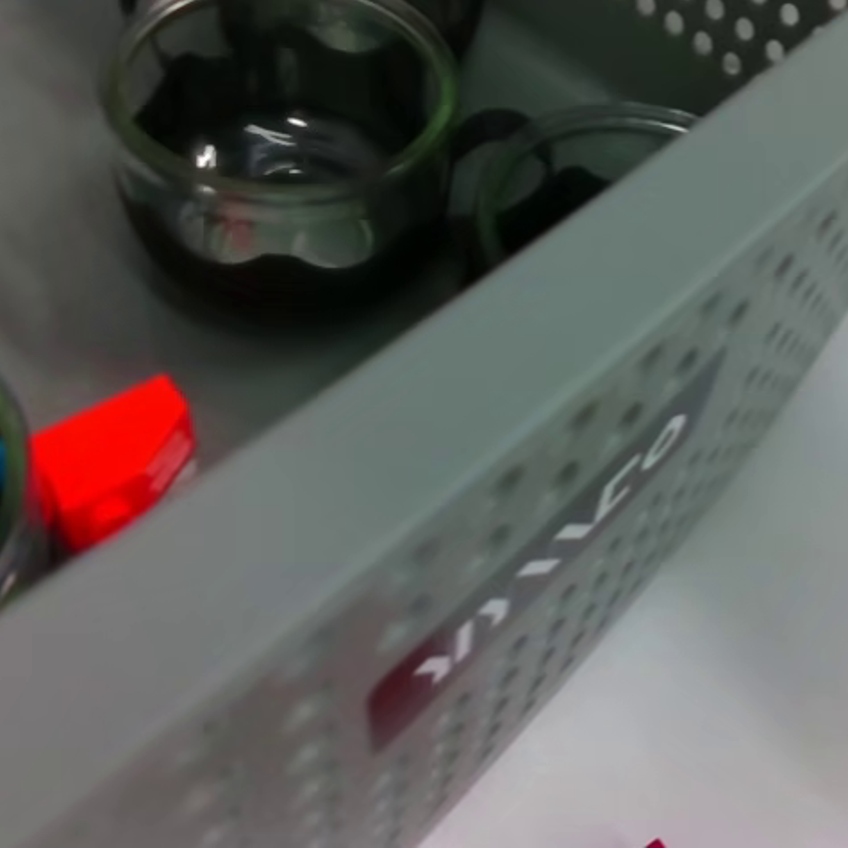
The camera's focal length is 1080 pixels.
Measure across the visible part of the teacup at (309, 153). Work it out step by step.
Actual size ≈ 6.7 cm
Endpoints: (116, 153), (448, 153)
Size in pixels = 448 - 116 = 332 px
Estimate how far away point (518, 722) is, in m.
0.181
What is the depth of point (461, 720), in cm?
14.0
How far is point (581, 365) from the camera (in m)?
0.067
